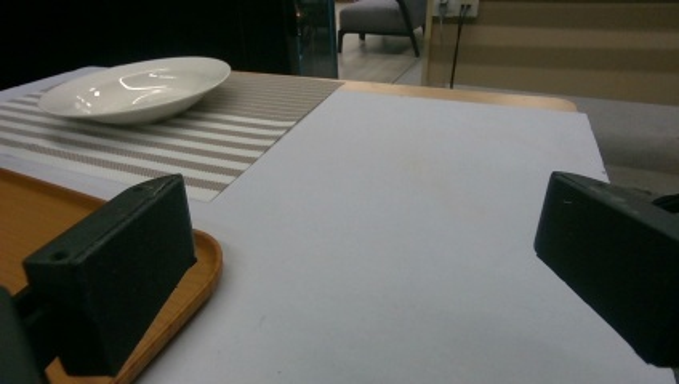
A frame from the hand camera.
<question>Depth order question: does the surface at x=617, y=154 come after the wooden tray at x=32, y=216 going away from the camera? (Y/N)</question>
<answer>Y</answer>
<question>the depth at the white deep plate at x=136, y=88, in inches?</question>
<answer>18.8 inches</answer>
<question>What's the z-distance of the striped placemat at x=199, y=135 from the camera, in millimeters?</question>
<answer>369 millimeters</answer>
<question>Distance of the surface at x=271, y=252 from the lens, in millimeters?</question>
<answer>221 millimeters</answer>
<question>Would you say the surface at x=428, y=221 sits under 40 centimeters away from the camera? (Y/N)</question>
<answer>Y</answer>
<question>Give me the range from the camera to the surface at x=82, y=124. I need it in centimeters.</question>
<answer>41.4 centimeters</answer>
